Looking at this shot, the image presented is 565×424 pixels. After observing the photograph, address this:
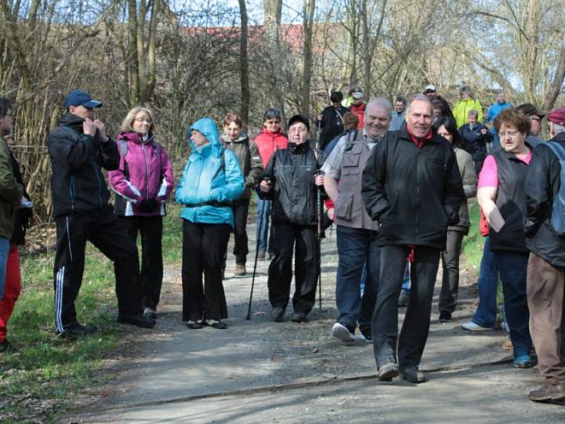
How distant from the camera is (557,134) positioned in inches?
281

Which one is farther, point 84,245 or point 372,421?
point 84,245

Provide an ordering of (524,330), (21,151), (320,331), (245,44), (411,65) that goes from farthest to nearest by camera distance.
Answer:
(411,65) > (245,44) > (21,151) > (320,331) > (524,330)

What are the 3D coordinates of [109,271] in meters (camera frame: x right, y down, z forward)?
(-2.34, 0.81, 13.42)

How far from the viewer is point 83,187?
29.2ft

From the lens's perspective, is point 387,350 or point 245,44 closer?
point 387,350

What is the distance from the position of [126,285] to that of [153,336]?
56 cm

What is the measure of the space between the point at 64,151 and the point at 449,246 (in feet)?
13.3

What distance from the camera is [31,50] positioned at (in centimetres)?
1548

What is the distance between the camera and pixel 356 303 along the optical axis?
28.5 ft

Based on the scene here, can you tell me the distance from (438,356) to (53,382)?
3206 millimetres

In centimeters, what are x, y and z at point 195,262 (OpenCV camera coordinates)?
(-85, 49, 968)

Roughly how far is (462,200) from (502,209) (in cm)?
73

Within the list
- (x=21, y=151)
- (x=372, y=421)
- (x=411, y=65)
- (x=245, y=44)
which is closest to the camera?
(x=372, y=421)

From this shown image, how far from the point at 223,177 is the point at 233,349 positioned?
1.78m

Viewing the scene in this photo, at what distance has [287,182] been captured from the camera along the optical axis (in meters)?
9.94

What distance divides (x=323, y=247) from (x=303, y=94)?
8.36 metres

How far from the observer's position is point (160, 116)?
22410 millimetres

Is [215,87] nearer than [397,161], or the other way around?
[397,161]

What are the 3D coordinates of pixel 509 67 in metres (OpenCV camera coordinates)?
(7.57, -4.83, 32.66)

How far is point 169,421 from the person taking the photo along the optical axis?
6524mm

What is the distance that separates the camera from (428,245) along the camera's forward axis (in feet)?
23.9

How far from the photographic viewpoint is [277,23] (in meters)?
26.0
